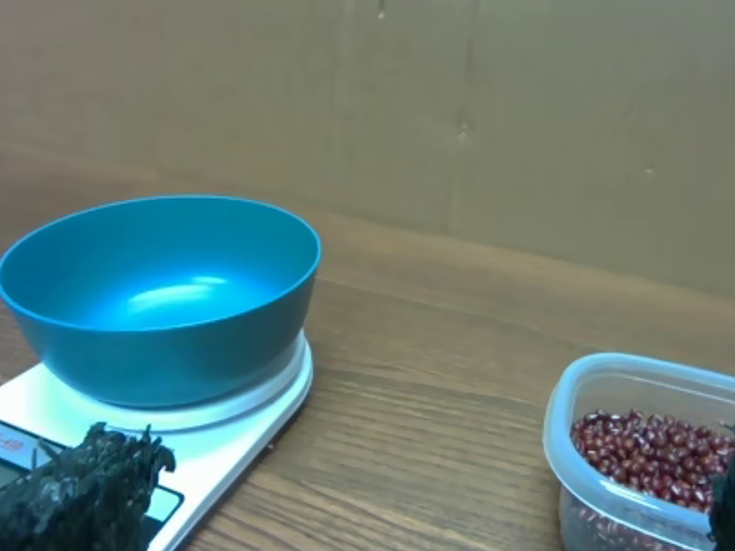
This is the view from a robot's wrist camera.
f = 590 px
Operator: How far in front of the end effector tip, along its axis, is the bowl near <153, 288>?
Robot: About 274 mm
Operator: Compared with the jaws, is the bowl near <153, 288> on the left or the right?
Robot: Left
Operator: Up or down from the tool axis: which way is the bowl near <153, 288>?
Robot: Down
